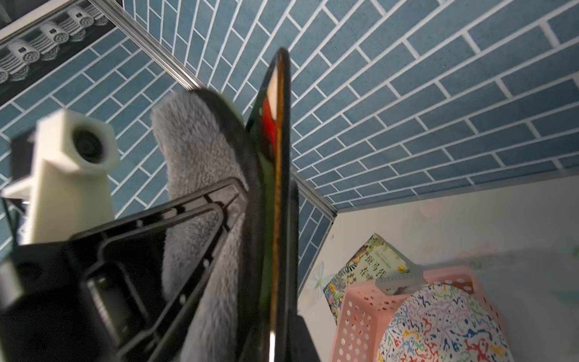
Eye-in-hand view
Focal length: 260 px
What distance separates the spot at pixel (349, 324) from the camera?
Approximately 0.447 meters.
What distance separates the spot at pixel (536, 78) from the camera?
Approximately 0.368 meters.
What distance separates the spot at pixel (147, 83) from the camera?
Approximately 0.678 meters.
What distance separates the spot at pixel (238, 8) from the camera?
Approximately 0.492 meters.
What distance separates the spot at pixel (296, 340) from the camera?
Approximately 0.077 meters.
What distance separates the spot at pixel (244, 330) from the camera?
Approximately 0.079 meters.
